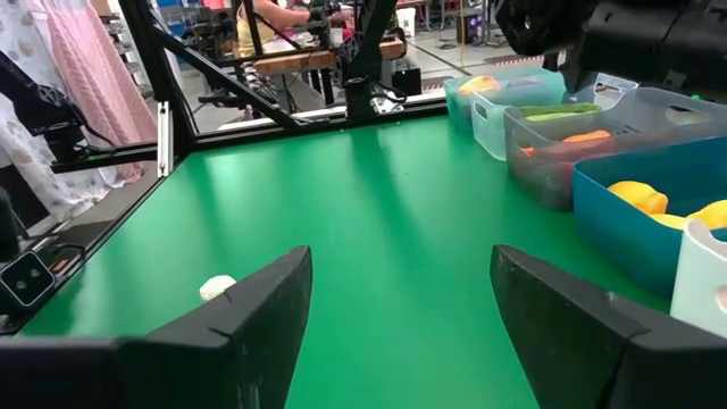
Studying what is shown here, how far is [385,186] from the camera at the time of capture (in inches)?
20.08

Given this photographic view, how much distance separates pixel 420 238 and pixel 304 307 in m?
0.305

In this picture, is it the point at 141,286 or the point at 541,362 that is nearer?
the point at 541,362

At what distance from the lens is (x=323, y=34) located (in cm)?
216.6

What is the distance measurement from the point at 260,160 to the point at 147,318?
1.238ft

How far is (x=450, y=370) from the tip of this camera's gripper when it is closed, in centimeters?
18.0

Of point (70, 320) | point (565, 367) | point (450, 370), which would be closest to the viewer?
point (565, 367)

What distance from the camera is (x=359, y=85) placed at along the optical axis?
2.394ft

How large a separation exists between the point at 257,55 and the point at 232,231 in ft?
6.885

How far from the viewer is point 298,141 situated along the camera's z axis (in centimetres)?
73.7

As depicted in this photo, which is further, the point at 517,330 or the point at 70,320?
the point at 70,320

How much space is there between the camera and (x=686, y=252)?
22.9cm

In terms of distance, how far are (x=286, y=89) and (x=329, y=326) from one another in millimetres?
2231

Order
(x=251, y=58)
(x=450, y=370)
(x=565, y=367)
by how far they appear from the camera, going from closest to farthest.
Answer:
(x=565, y=367), (x=450, y=370), (x=251, y=58)

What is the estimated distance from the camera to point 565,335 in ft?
0.239

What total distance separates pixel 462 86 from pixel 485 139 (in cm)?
15.6

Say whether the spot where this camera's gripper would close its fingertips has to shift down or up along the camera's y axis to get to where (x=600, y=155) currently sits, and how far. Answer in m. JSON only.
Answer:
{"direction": "up", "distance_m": 0.066}

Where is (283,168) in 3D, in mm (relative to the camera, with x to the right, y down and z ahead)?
(-135, -59, 621)

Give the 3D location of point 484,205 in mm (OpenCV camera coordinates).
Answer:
(142, 2, 434)

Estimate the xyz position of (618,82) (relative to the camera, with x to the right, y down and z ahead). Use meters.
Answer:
(0.367, -0.174, 0.525)

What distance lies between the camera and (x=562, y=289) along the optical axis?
2.97 inches

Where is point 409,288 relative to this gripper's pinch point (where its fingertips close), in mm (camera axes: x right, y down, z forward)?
(30, 57, 220)

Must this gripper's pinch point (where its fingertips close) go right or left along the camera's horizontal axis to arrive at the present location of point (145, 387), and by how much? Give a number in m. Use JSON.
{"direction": "left", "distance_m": 0.034}

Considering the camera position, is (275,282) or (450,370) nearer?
(275,282)

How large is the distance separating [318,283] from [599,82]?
21.15 inches

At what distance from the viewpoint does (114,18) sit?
3.760 m

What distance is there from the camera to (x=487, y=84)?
2.123ft
